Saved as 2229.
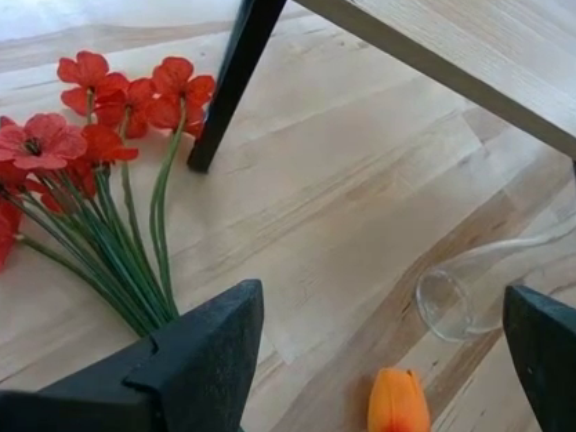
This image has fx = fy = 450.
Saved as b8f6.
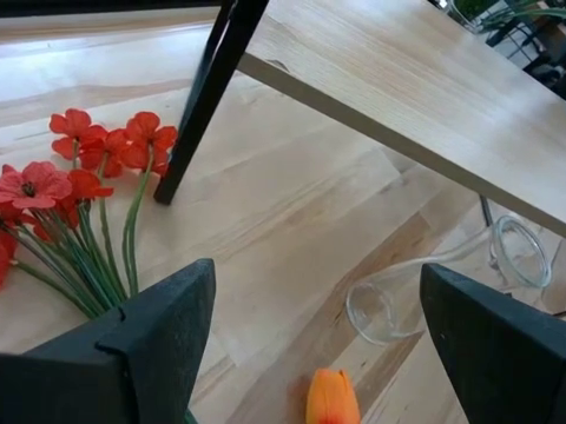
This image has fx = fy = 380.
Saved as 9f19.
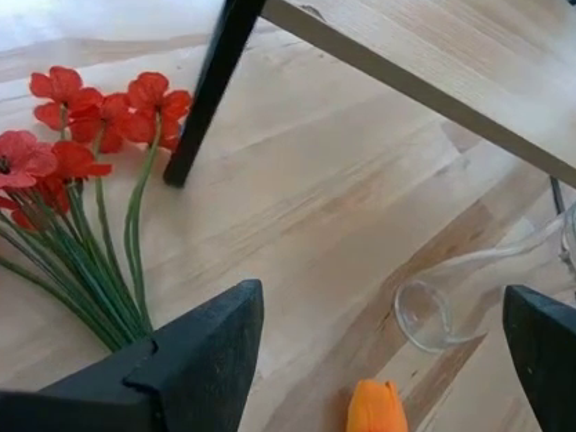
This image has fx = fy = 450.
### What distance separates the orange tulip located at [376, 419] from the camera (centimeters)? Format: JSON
{"estimate_cm": 25.1}

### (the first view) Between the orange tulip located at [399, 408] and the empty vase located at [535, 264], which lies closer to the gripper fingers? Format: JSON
{"estimate": "orange tulip"}

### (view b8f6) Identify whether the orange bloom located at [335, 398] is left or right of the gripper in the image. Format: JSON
{"estimate": "right"}

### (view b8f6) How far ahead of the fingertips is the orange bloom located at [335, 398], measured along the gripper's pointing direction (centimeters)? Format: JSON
{"estimate_cm": 9.7}

